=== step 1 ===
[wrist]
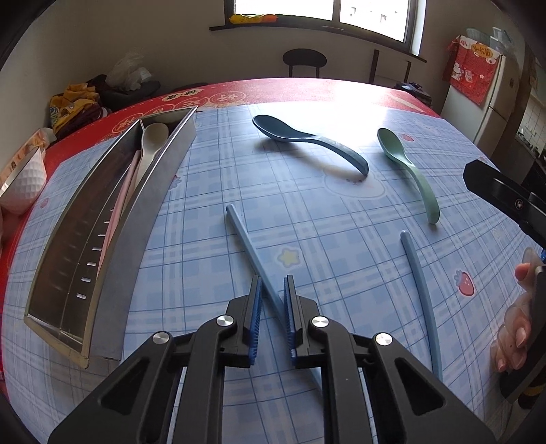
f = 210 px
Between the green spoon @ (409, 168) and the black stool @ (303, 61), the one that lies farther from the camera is the black stool.
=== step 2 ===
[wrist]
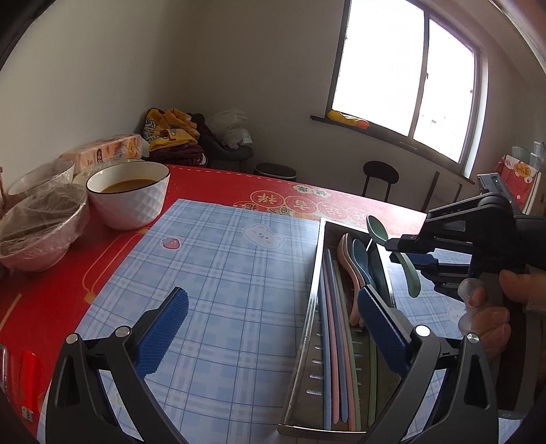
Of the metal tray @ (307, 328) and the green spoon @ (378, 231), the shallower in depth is the metal tray.
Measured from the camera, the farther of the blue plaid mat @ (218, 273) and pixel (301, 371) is the blue plaid mat @ (218, 273).
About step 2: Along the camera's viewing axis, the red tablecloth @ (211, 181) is 48.4cm out.
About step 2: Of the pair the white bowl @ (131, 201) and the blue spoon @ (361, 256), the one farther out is the blue spoon.
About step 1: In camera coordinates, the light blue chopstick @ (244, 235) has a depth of 15.2cm.
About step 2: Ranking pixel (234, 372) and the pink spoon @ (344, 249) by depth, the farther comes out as the pink spoon @ (344, 249).
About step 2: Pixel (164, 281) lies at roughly 21.2cm from the camera.
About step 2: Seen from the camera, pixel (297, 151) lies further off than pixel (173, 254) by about 94.8cm.
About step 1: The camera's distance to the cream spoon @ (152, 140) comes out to 21.6cm.
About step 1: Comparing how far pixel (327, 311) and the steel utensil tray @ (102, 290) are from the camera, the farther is pixel (327, 311).
